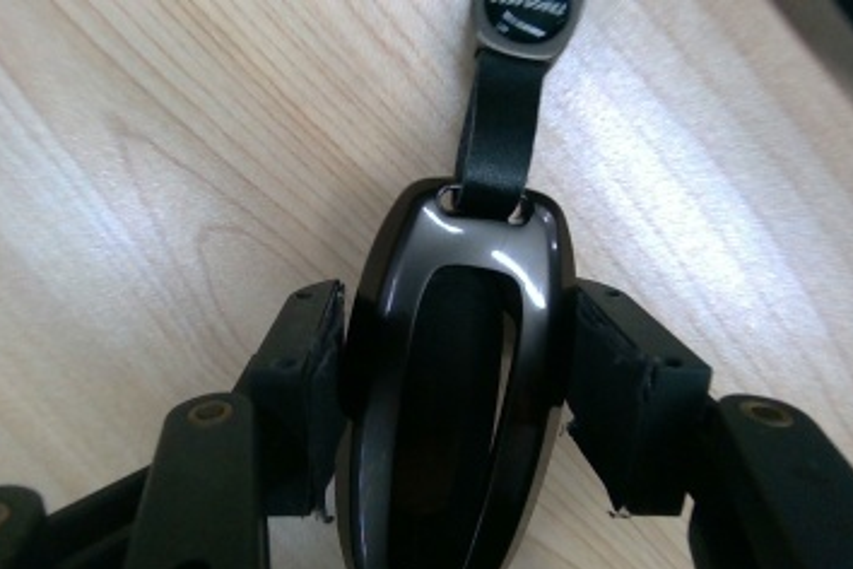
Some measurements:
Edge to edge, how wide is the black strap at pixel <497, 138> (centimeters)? 1.1 centimeters.
